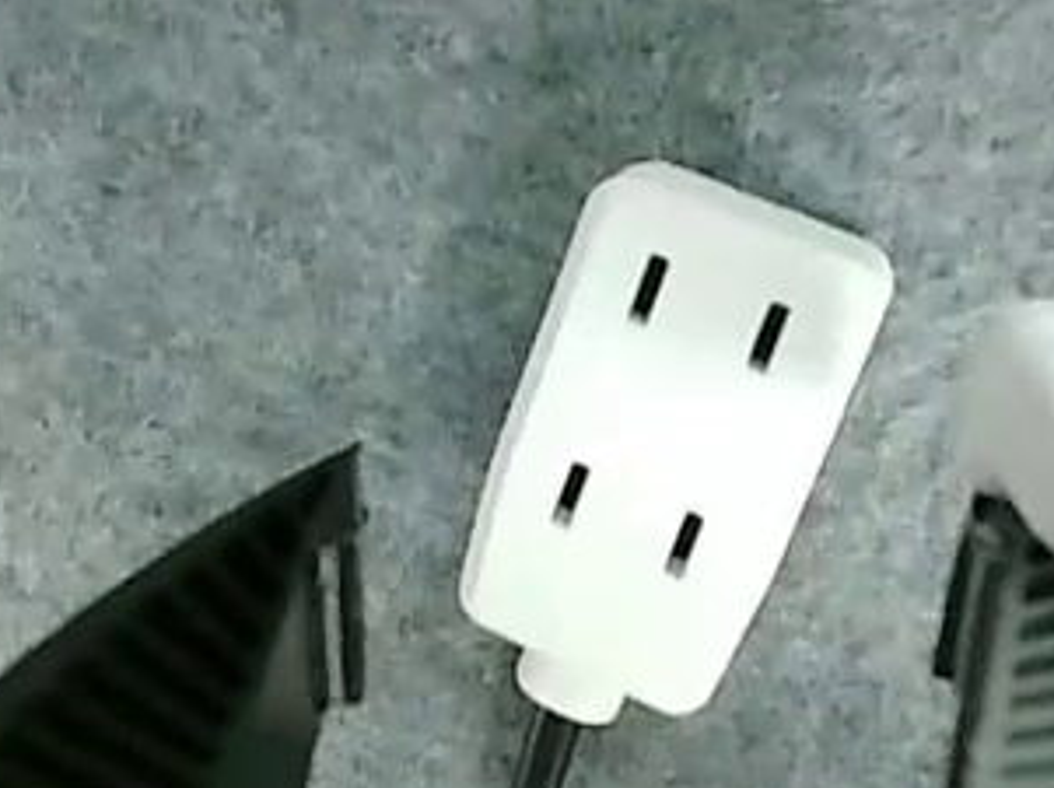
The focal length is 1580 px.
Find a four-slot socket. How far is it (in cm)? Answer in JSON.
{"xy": [681, 436], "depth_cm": 16.5}
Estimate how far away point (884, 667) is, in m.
0.19
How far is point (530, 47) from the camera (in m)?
0.19
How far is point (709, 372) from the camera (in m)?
0.16
